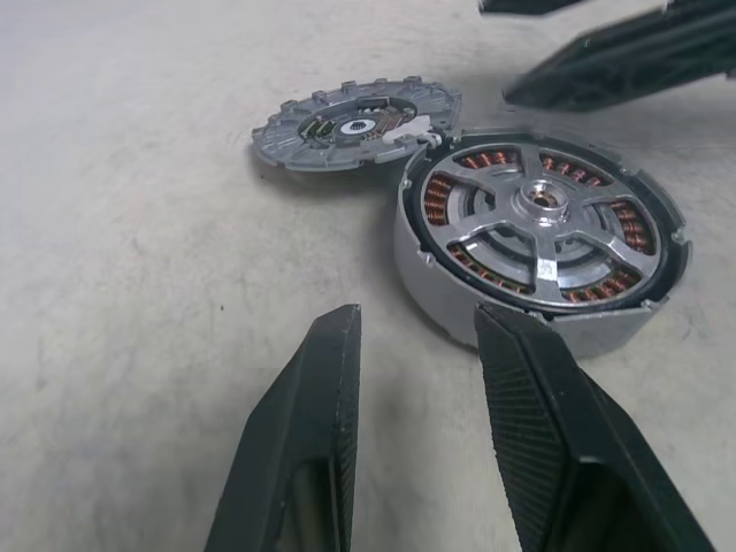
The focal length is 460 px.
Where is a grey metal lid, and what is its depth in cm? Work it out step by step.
Position in the image: (330, 131)
Endpoints: (254, 143), (460, 104)
Span in the image = sqrt((460 - 254)^2 + (143 - 104)^2) = 210 px
Physical span ≈ 7.3 cm
Distance = focal length * physical span / span in the image = 460 * 7.3 / 210 = 16.0 cm
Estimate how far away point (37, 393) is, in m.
0.108
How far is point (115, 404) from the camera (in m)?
0.106
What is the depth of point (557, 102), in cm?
15.0
